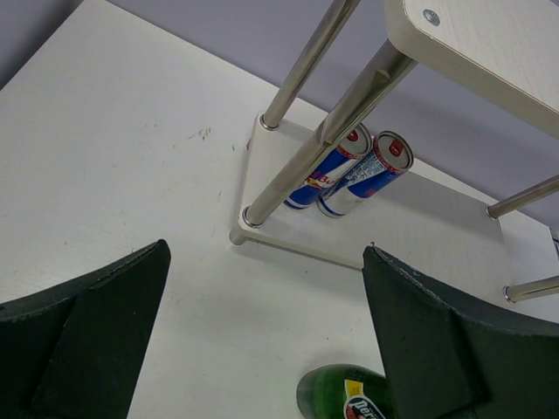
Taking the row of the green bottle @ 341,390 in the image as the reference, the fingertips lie above it.
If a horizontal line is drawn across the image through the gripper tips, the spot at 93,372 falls below it.
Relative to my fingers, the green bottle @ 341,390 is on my right.
